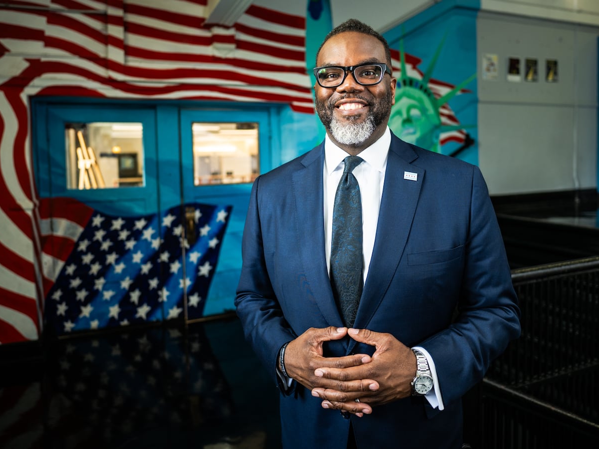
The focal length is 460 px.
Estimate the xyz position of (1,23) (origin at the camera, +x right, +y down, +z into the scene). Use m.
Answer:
(-2.38, -1.61, 3.57)

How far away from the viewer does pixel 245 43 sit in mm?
4525

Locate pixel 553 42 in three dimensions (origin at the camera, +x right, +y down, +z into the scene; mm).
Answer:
(3610, -2602, 6797)

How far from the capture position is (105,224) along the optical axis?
4.28 m

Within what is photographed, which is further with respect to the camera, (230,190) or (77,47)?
(230,190)

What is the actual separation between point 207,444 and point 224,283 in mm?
2340

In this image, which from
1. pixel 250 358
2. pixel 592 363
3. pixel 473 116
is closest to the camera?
pixel 592 363

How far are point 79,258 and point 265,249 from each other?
3.48 metres

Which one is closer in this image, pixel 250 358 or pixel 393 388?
pixel 393 388

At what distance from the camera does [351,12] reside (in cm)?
538

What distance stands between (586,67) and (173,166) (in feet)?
20.7

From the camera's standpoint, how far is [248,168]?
4.91 metres

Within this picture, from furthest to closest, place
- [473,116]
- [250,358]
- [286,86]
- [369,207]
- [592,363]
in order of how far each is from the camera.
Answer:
[473,116], [286,86], [250,358], [592,363], [369,207]

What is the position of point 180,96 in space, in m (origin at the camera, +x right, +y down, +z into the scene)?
(-1.12, -1.20, 4.29)

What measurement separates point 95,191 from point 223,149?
4.38 ft

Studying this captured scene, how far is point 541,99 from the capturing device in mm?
6780

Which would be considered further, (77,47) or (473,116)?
(473,116)

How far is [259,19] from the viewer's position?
456 cm

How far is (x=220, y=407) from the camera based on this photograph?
294cm

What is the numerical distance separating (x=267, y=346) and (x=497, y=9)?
6444 millimetres

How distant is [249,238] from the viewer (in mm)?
1341

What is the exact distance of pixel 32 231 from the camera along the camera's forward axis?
12.3 ft

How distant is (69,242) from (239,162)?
1.83m
